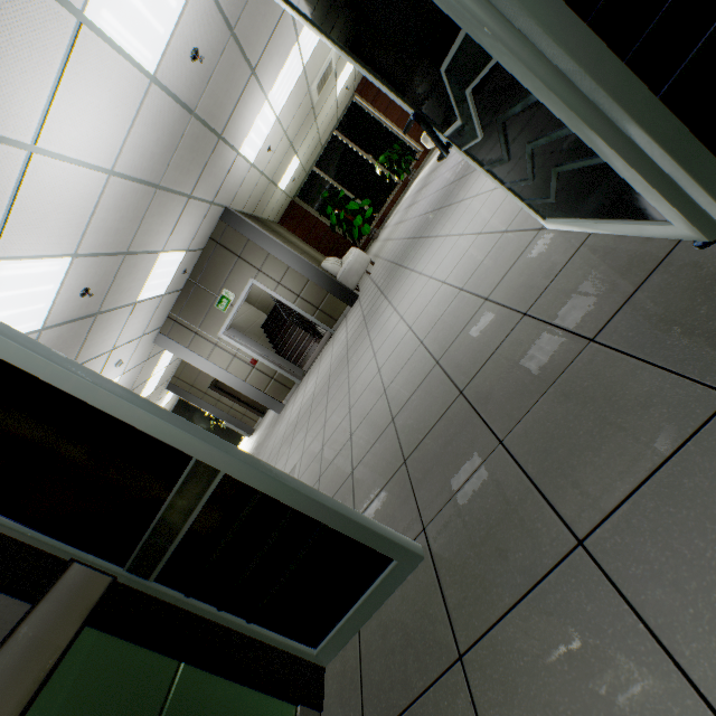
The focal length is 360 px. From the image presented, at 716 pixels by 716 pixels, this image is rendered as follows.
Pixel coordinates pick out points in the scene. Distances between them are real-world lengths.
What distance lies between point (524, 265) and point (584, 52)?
3.99 ft

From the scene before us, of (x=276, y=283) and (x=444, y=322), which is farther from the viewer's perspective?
(x=276, y=283)

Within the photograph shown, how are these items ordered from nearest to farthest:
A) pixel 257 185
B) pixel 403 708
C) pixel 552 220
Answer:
1. pixel 403 708
2. pixel 552 220
3. pixel 257 185

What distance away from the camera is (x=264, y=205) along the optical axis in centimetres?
1000

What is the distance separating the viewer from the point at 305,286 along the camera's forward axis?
7879 mm

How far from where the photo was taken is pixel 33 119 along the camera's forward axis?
263 cm

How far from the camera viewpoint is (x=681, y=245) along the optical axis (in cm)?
118

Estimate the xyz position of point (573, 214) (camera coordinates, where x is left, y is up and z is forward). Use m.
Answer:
(-0.99, 0.66, 1.64)

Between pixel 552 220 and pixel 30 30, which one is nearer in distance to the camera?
pixel 552 220

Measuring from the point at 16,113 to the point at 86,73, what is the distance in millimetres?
662

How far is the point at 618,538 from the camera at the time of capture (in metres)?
0.87

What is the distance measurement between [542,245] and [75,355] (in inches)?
240

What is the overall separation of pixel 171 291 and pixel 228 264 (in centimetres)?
127

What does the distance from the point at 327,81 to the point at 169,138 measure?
588cm

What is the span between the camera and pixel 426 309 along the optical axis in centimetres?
319

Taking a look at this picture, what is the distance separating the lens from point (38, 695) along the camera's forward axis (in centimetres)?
103

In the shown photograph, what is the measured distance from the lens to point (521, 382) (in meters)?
1.50

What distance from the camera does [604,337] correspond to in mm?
1251

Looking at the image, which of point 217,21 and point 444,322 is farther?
point 217,21

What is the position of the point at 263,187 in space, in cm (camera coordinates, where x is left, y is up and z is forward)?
(235, 425, 891)

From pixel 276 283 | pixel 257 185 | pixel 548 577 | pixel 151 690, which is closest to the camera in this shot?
pixel 548 577

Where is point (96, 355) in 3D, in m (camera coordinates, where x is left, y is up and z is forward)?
(4.28, 0.05, 5.86)

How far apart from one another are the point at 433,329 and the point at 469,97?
1.66 m
